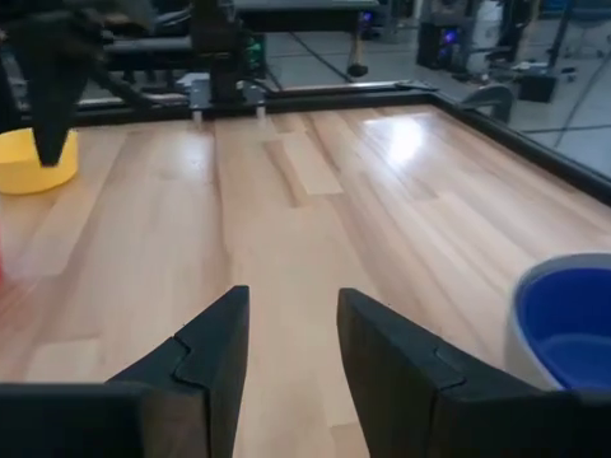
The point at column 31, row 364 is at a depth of 10 inches.
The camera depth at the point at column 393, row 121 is 27 inches.
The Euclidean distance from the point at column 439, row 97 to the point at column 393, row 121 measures 5 inches.
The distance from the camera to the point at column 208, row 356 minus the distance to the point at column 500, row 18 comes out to -184 inches.
